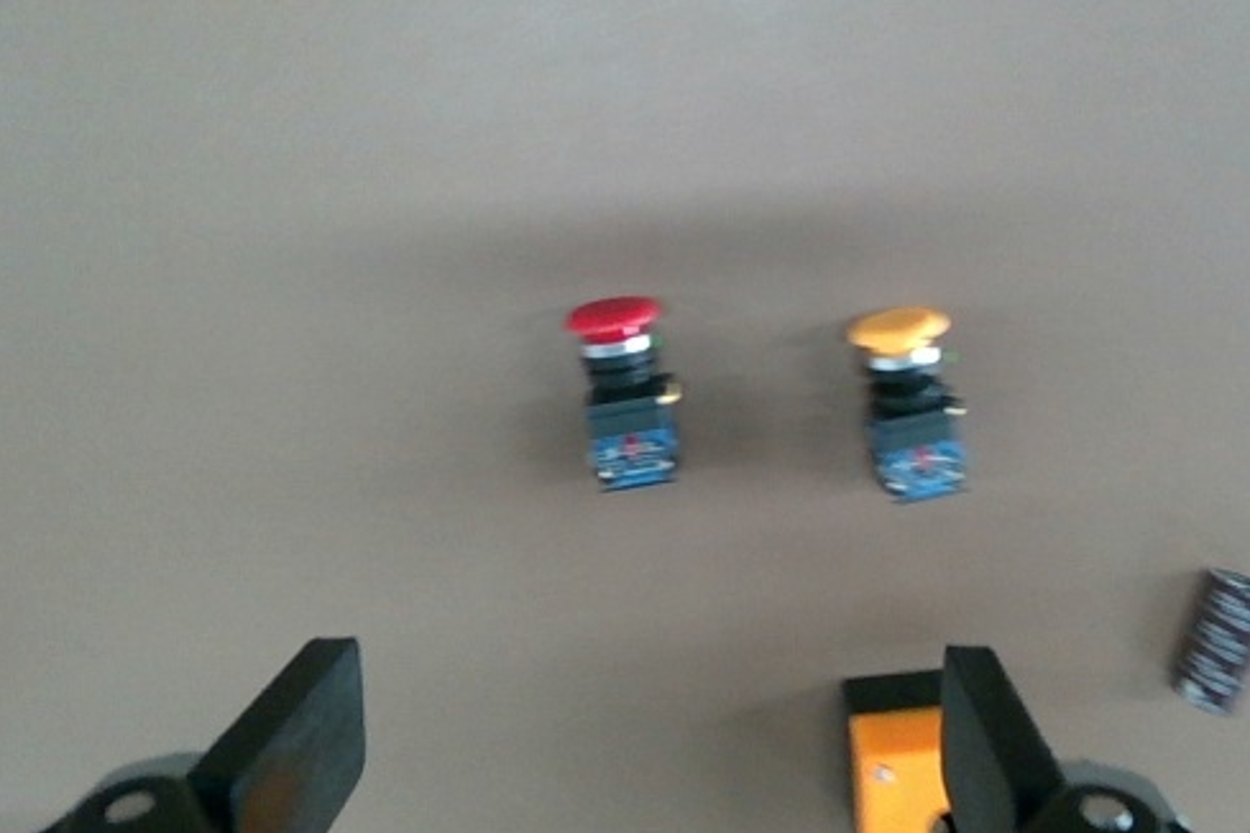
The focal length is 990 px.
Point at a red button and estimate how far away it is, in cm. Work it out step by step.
Location: (604, 320)
Edges: (566, 326), (657, 315)
Size in the image = √((657 − 566)² + (326 − 315)²) = 92 px
Real size ≈ 3.9 cm
Distance = focal length × real size / size in the image = 990 × 3.9 / 92 = 42.0 cm
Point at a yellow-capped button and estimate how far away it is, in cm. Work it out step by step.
Location: (901, 330)
Edges: (852, 344), (948, 319)
Size in the image = √((948 − 852)² + (344 − 319)²) = 99 px
Real size ≈ 4.2 cm
Distance = focal length × real size / size in the image = 990 × 4.2 / 99 = 42.0 cm
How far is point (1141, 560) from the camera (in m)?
0.472
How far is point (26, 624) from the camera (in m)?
0.451
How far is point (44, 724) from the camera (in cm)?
46.1
